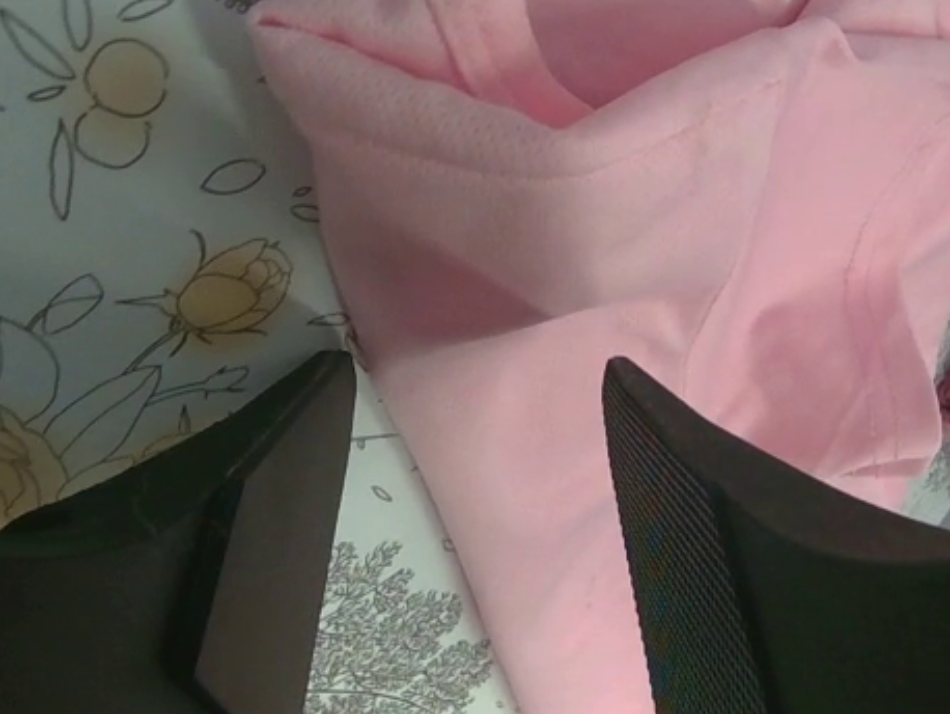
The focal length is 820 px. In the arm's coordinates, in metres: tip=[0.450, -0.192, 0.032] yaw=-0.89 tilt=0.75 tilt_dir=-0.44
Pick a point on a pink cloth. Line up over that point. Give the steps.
Pink cloth: at (592, 152)
Where the gripper would land: (452, 360)
Error right in the picture ≈ 0.009 m
Error up in the picture ≈ 0.047 m
Picture right, in the arm's axes = (cos(yaw), sin(yaw)) = (cos(-0.89), sin(-0.89)) = (0.629, -0.777)
Picture up, in the arm's axes = (-sin(yaw), cos(yaw)) = (0.777, 0.629)
Move = error right * picture right + error up * picture up = 0.009 * (0.629, -0.777) + 0.047 * (0.777, 0.629) = (0.042, 0.023) m
Target = tip + move = (0.450, -0.192) + (0.042, 0.023) = (0.492, -0.169) m
Distance to move = sqrt(0.042^2 + 0.023^2) = 0.048 m
Lined up to begin with (within 0.02 m)? 0.048 >= 0.02, so no
